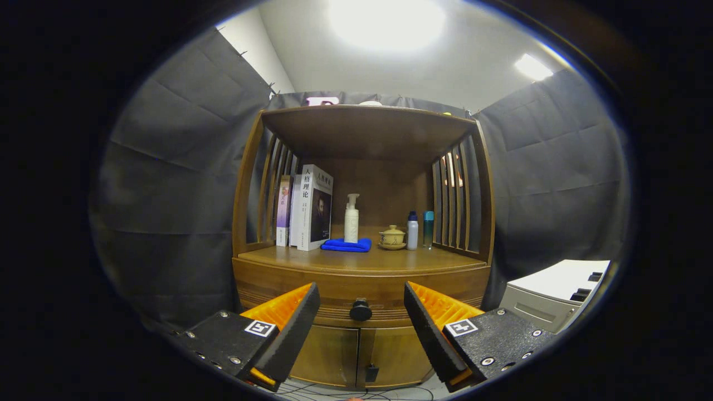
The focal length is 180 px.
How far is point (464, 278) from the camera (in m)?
0.29
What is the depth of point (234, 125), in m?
0.79
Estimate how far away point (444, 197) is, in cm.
56.5
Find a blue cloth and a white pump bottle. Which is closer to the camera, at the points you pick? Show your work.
Blue cloth: pixel (335, 244), depth ≈ 49.1 cm
White pump bottle: pixel (352, 213), depth ≈ 56.2 cm
Depths: 49.1 < 56.2
Closer: blue cloth
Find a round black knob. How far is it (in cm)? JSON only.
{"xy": [360, 313], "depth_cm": 24.9}
